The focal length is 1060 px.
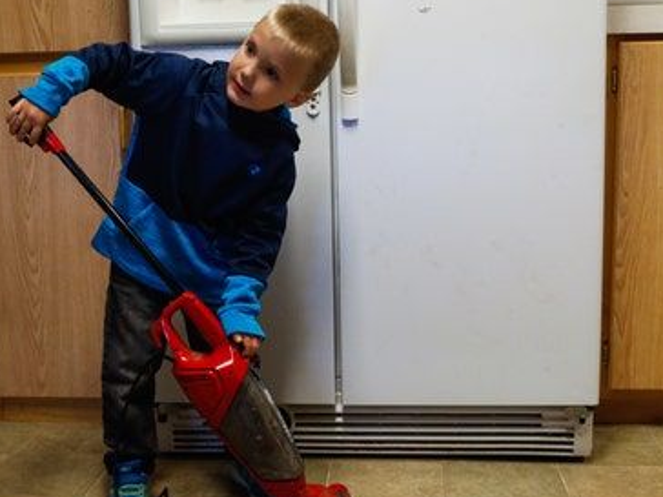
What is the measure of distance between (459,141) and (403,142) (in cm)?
11

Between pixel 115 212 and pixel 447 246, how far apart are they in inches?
26.1

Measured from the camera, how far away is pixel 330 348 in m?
2.09

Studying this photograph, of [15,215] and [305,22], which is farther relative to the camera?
[15,215]

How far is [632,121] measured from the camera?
2.25m

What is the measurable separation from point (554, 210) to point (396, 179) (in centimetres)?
31

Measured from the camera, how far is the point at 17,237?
2.34 m

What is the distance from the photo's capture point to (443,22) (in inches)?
79.1

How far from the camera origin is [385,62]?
202 centimetres

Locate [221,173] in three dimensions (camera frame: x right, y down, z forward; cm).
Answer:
(-19, -13, 180)

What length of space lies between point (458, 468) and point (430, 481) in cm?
10

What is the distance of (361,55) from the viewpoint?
202 cm

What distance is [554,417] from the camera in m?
2.13

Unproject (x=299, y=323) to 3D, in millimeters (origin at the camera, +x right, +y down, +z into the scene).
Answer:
(-63, 148, 2087)

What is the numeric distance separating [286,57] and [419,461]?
0.90 meters

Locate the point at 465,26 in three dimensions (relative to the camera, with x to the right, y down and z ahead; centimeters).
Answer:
(25, -42, 201)

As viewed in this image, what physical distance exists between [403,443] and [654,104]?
2.89 feet

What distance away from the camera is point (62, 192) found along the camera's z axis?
2.32m

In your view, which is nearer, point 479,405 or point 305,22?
point 305,22

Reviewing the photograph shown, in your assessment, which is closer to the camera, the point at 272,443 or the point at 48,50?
the point at 272,443

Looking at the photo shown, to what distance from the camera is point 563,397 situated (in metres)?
2.08
